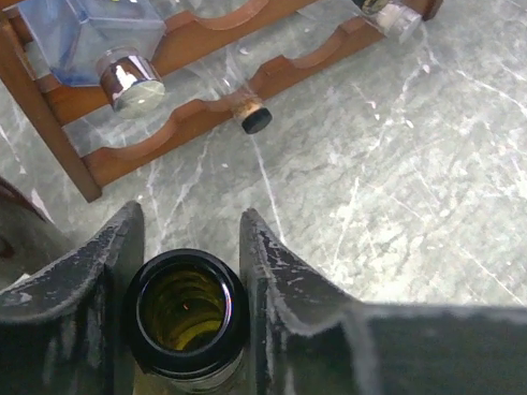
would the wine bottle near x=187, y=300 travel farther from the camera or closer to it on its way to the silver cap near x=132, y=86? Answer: Farther
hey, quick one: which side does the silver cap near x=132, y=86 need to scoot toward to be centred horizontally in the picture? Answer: Right
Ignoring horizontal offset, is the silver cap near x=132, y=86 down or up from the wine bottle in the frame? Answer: Up
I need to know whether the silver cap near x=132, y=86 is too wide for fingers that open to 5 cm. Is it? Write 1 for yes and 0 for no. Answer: 0
